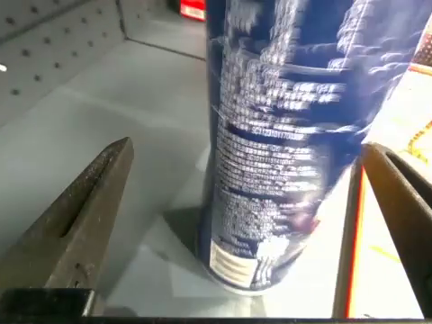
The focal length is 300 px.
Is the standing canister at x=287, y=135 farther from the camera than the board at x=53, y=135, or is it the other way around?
The board
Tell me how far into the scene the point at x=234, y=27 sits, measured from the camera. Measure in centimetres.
6.8 centimetres
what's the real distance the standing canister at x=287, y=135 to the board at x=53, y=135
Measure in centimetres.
22.7 centimetres
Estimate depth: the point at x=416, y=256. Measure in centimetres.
8.9 centimetres
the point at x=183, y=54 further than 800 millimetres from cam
Nope
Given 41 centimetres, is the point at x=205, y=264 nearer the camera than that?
Yep
